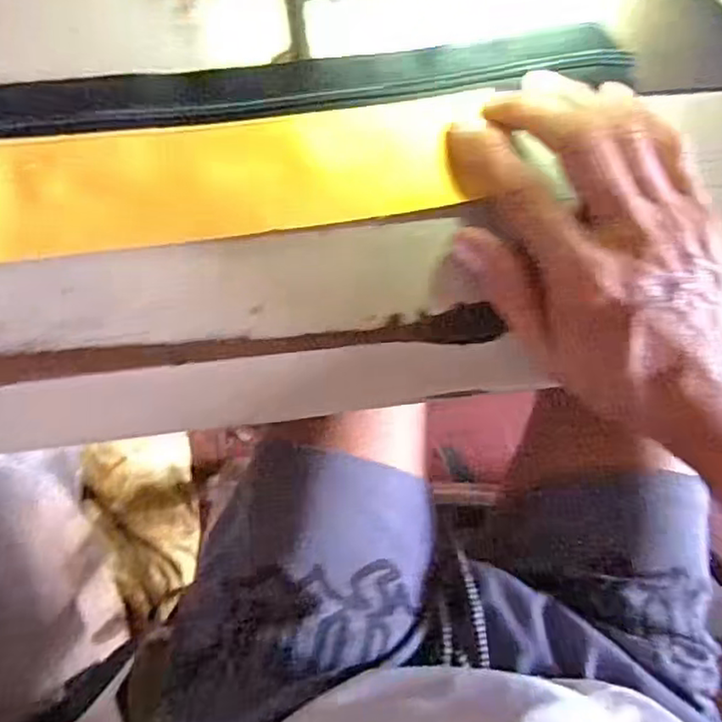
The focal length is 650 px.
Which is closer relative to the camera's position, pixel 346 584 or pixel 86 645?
pixel 346 584

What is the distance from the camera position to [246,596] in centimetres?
42.7

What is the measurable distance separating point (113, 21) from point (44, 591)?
22.14 inches

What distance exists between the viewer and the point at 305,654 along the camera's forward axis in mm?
399

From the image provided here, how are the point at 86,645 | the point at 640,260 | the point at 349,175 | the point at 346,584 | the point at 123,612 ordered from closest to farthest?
the point at 640,260
the point at 349,175
the point at 346,584
the point at 86,645
the point at 123,612

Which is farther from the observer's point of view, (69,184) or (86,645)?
(86,645)

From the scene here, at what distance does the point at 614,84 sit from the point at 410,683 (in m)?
0.332

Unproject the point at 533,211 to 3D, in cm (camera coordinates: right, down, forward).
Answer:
(6.6, -5.8, 24.0)

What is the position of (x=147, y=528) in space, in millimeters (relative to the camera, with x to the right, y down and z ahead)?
(-287, 219, 928)

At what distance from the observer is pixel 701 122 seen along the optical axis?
10.96 inches

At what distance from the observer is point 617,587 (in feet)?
1.405

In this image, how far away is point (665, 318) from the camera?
234mm

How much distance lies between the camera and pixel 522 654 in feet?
1.372

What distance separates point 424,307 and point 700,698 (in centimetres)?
34.6

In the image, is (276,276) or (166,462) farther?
(166,462)

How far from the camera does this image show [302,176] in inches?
10.12

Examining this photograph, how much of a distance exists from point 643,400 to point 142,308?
0.194m

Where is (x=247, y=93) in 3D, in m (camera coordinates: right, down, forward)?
(-0.047, -0.112, 0.262)

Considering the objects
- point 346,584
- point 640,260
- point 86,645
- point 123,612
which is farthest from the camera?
point 123,612

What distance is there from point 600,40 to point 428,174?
9.8 centimetres

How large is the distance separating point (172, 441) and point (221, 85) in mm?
742

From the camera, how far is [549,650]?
1.375ft

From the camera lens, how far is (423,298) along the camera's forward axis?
264mm
